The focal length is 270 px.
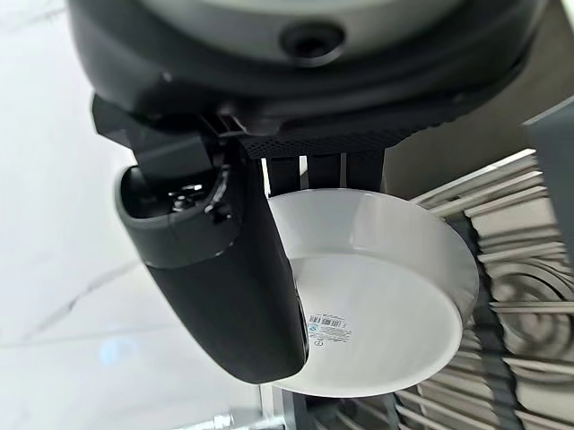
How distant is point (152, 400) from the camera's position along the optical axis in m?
0.391

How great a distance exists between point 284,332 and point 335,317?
68 mm

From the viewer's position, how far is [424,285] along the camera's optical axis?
0.120m

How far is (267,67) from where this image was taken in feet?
0.148

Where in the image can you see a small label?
(329,328)

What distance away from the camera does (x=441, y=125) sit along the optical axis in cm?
17.9

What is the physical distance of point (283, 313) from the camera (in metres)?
0.080

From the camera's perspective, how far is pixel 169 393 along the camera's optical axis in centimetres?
40.0

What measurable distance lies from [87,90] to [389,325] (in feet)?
1.863

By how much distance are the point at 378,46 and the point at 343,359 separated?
0.558ft

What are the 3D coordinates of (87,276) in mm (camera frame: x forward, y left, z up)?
(400, 290, -77)

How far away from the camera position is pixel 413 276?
0.117 m

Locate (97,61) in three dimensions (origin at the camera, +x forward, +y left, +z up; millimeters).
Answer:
(46, 32, 28)

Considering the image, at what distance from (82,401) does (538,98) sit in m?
0.558

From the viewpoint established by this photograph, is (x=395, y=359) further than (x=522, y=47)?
Yes

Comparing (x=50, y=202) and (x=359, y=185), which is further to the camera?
(x=50, y=202)

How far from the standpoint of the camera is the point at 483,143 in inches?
6.18

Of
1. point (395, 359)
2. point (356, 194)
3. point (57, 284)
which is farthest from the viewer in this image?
point (57, 284)
